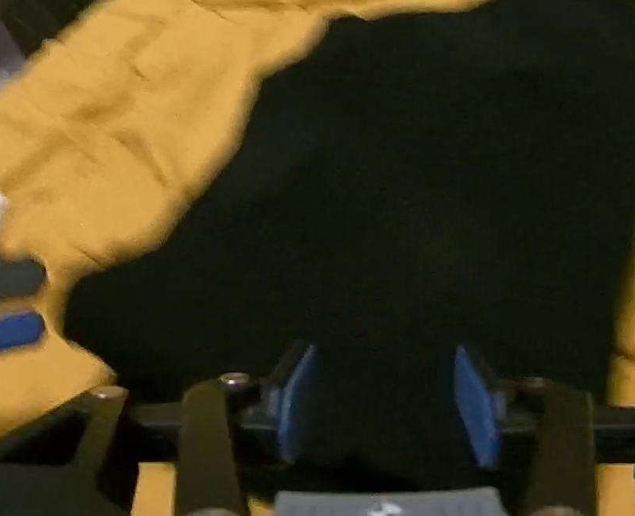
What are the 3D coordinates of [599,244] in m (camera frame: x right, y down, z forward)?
(0.130, -0.005, 0.253)

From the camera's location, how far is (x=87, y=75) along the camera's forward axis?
571 millimetres

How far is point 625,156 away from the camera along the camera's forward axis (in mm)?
272

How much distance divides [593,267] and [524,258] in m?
0.032

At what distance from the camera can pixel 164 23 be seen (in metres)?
0.592

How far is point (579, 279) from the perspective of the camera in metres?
0.246

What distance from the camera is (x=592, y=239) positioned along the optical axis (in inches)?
10.01

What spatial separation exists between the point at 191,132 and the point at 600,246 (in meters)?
0.319

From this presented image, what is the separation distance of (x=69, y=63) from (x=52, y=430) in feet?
2.028

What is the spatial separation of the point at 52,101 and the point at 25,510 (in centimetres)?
59.0

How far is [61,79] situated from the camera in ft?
1.903

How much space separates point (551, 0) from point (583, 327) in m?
0.229

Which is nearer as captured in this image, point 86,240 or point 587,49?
point 587,49

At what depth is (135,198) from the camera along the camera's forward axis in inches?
17.30

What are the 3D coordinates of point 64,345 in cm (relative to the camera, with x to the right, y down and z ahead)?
(-16.4, 5.8, 35.4)

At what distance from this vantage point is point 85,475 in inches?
2.63

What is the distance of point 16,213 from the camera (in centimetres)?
49.9

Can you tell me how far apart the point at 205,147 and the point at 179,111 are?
0.224ft

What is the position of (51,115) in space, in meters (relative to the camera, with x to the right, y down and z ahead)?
(-0.276, -0.140, 0.550)
